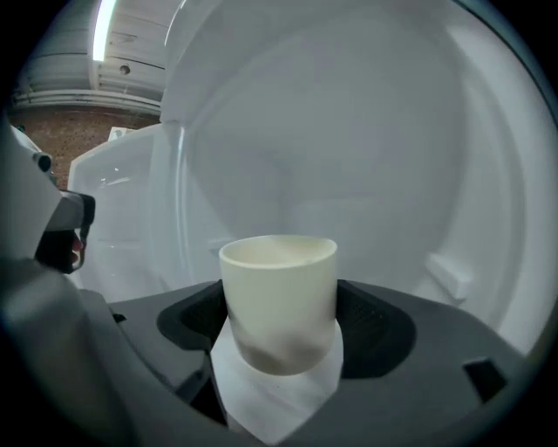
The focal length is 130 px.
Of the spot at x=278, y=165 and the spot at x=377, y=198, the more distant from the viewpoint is the spot at x=278, y=165.
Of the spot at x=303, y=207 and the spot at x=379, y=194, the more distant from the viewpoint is the spot at x=303, y=207.
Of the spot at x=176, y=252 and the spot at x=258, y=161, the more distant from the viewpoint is the spot at x=258, y=161.
